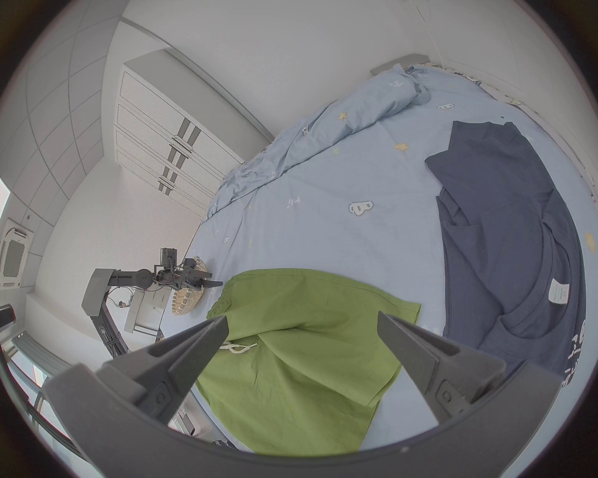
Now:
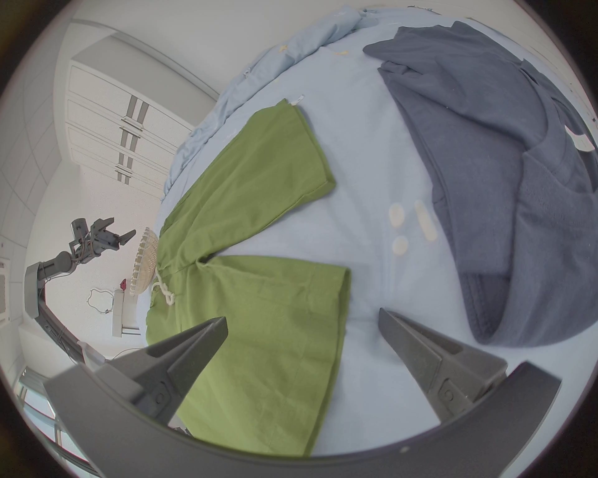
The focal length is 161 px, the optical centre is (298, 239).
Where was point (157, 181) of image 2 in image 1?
[198, 199]
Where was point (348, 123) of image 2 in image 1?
[408, 256]
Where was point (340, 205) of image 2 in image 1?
hidden
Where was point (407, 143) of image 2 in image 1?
[441, 289]
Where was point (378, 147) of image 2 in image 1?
[424, 287]
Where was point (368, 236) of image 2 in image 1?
hidden
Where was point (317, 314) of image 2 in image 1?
[377, 377]
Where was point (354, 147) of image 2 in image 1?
[410, 281]
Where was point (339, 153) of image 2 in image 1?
[399, 282]
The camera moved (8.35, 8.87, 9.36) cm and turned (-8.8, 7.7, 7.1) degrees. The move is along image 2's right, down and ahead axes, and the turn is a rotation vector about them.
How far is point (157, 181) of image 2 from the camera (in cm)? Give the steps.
Match in image 1: (198, 199)
Lens distortion: too large to triangulate
Depth: about 151.1 cm
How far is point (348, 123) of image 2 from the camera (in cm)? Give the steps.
Match in image 1: (408, 256)
Lens distortion: too large to triangulate
Depth: about 13.7 cm
